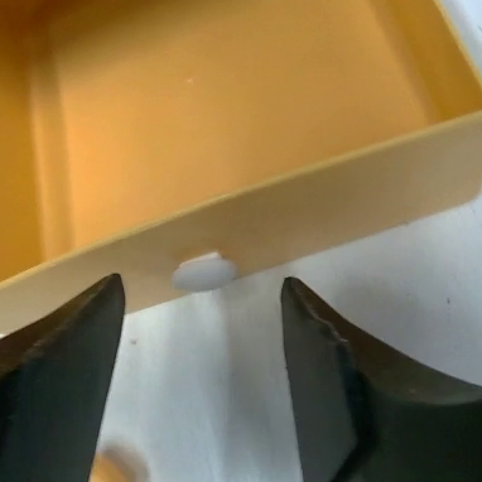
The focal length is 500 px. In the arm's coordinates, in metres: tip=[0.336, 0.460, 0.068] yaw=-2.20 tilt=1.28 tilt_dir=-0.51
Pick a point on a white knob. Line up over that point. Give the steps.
White knob: pixel (201, 274)
Spot straight below the gripper: (248, 317)
Offset right in the picture ~ -0.003 m
Offset up in the picture ~ 0.007 m
Picture right, in the arm's axes = (cos(yaw), sin(yaw)) = (cos(-2.20), sin(-2.20)) = (-0.589, -0.808)
Picture up, in the arm's axes = (-sin(yaw), cos(yaw)) = (0.808, -0.589)
Move = offset right * picture right + offset up * picture up = -0.003 * (-0.589, -0.808) + 0.007 * (0.808, -0.589) = (0.007, -0.002) m
Target = tip + move = (0.336, 0.460) + (0.007, -0.002) = (0.343, 0.458) m
Distance to move = sqrt(0.007**2 + (-0.002)**2) = 0.007 m
Lined up to begin with (within 0.02 m)? 0.007 < 0.02, so yes
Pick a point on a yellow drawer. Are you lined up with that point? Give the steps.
Yellow drawer: pixel (256, 94)
Spot straight below the gripper: (248, 317)
Offset right in the picture ~ 0.008 m
Offset up in the picture ~ 0.094 m
Picture right, in the arm's axes = (cos(yaw), sin(yaw)) = (cos(-2.20), sin(-2.20)) = (-0.589, -0.808)
Picture up, in the arm's axes = (-sin(yaw), cos(yaw)) = (0.808, -0.589)
Move = offset right * picture right + offset up * picture up = 0.008 * (-0.589, -0.808) + 0.094 * (0.808, -0.589) = (0.071, -0.062) m
Target = tip + move = (0.336, 0.460) + (0.071, -0.062) = (0.407, 0.398) m
Distance to move = sqrt(0.071**2 + (-0.062)**2) = 0.094 m
Lined up (within 0.02 m)? 0.094 >= 0.02, so no
